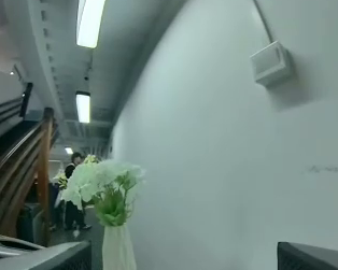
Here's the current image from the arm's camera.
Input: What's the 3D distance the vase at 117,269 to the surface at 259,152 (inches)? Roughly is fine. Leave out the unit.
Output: 18
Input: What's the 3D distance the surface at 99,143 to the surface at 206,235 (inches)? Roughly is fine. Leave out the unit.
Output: 169
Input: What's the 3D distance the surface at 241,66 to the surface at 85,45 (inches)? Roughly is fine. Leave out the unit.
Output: 63
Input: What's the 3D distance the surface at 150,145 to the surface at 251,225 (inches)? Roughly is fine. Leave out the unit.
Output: 37
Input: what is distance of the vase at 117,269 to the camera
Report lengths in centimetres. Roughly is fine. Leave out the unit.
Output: 26
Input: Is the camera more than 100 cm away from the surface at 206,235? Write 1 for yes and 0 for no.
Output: 0
